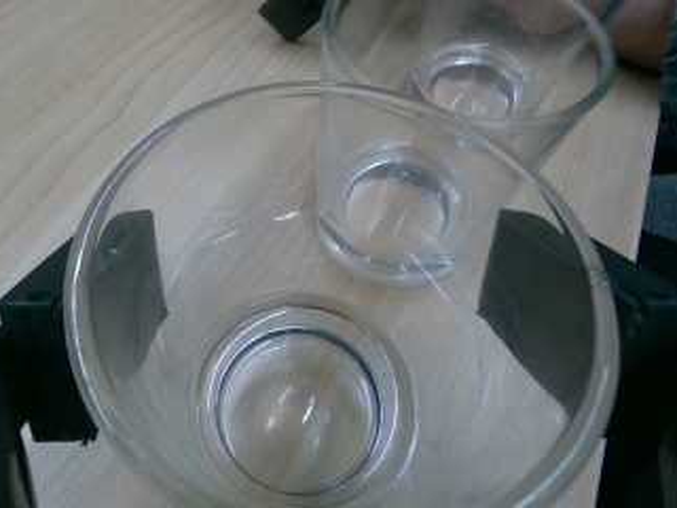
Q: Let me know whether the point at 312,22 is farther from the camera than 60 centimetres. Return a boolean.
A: False
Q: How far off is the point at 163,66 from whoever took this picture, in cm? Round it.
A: 23 centimetres
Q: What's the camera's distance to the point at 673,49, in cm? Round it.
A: 23 centimetres
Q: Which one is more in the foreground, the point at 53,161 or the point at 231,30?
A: The point at 53,161
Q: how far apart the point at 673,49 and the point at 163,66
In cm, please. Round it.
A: 24 centimetres
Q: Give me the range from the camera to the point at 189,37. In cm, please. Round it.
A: 24 centimetres
